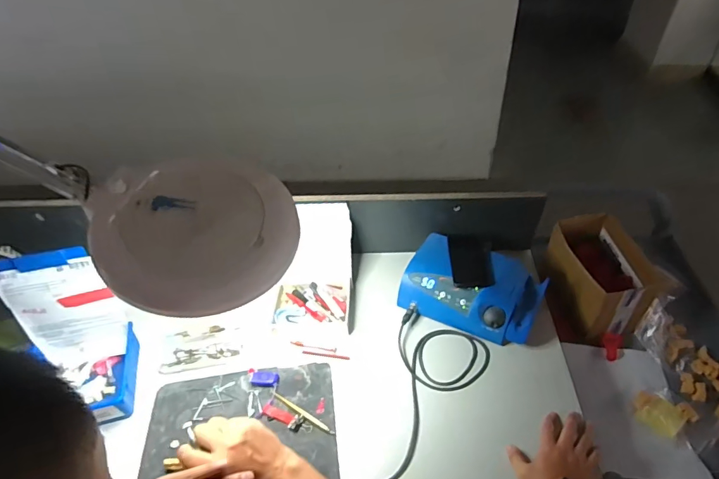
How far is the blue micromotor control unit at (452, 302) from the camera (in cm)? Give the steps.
Edges: (407, 264), (537, 314)
True span ≈ 27.8 cm
Span in the image = sqrt((537 - 407)^2 + (314 - 264)^2) = 139 px
Focal length ≈ 440 px
Distance from the camera = focal length * true span / span in the image = 440 * 27.8 / 139 = 88.0 cm
